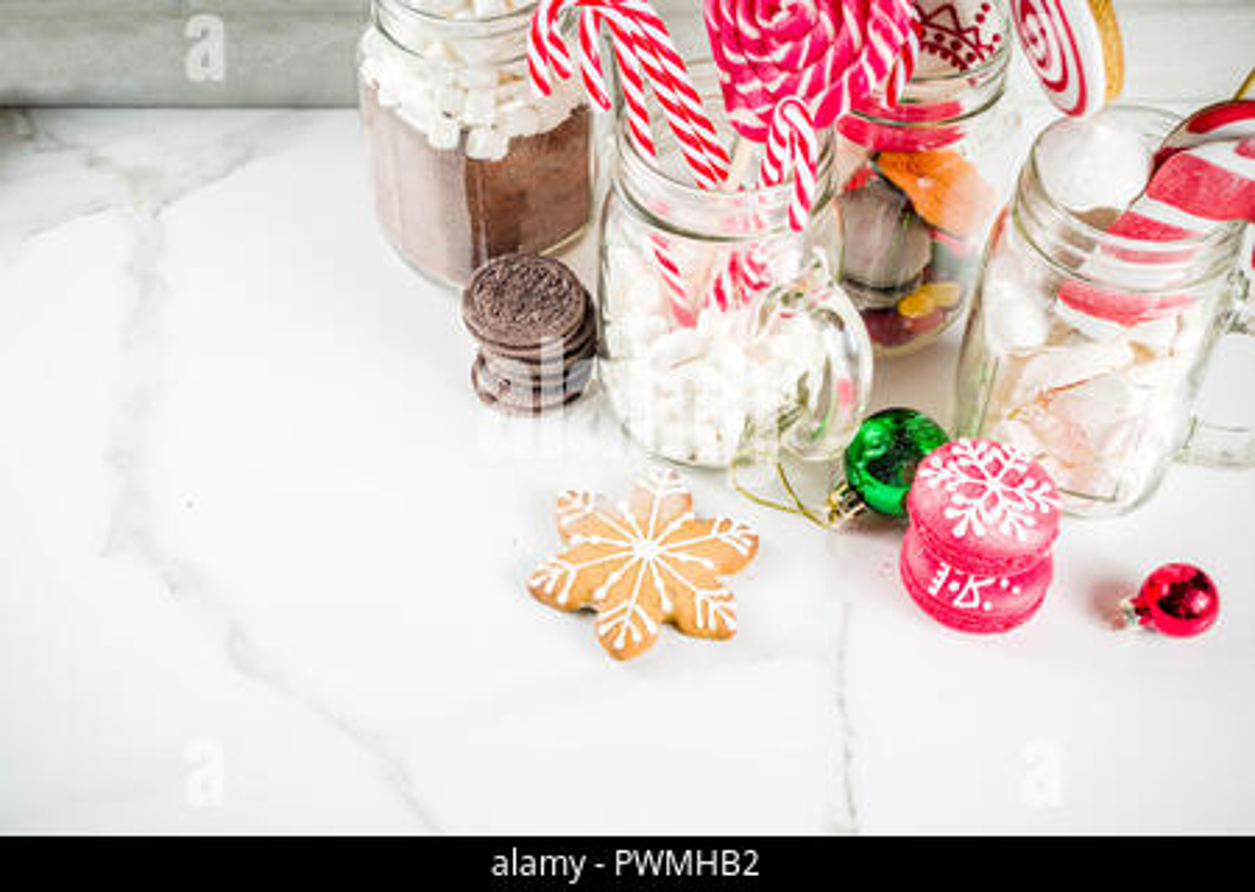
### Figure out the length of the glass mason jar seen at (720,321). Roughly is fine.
Approximately 13 cm.

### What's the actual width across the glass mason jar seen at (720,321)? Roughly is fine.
Approximately 9 cm.

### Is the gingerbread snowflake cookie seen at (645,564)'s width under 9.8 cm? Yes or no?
Yes.

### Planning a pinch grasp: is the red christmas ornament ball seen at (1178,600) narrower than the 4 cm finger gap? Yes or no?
Yes.

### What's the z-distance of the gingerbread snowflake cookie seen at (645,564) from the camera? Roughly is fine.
Approximately 72 cm.

